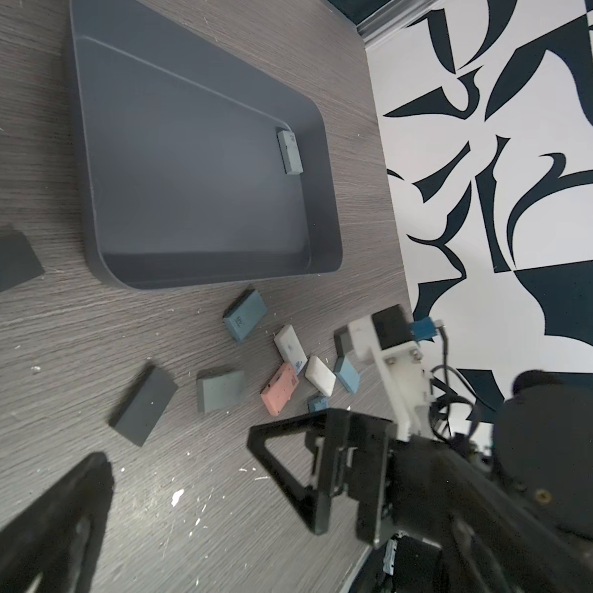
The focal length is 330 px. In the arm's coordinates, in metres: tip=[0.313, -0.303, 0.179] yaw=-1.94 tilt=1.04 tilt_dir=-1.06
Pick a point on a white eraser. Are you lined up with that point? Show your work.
White eraser: at (286, 340)
Spot straight below the gripper: (70, 423)
Gap right in the picture ≈ 0.197 m
Gap up in the picture ≈ 0.060 m
Picture right, in the arm's axes = (cos(yaw), sin(yaw)) = (cos(-1.94), sin(-1.94)) = (-0.361, -0.933)
Picture up, in the arm's axes = (-sin(yaw), cos(yaw)) = (0.933, -0.361)
Move = gap right × picture right + gap up × picture up = 0.197 × (-0.361, -0.933) + 0.060 × (0.933, -0.361) = (-0.015, -0.205) m
New position = tip + move = (0.313, -0.303) + (-0.015, -0.205) = (0.298, -0.508) m
Distance to move = √((-0.015)² + (-0.205)²) = 0.206 m
Lined up (within 0.02 m)? 0.206 ≥ 0.02, so no
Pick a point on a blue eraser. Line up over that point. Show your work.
Blue eraser: at (247, 312)
Spot straight below the gripper: (70, 423)
Gap right in the picture ≈ 0.136 m
Gap up in the picture ≈ 0.081 m
Picture right, in the arm's axes = (cos(yaw), sin(yaw)) = (cos(-1.94), sin(-1.94)) = (-0.361, -0.933)
Picture up, in the arm's axes = (-sin(yaw), cos(yaw)) = (0.933, -0.361)
Move = gap right × picture right + gap up × picture up = 0.136 × (-0.361, -0.933) + 0.081 × (0.933, -0.361) = (0.026, -0.156) m
New position = tip + move = (0.313, -0.303) + (0.026, -0.156) = (0.339, -0.459) m
Distance to move = √(0.026² + (-0.156)²) = 0.158 m
Already lined up (within 0.02 m)? 0.158 ≥ 0.02, so no
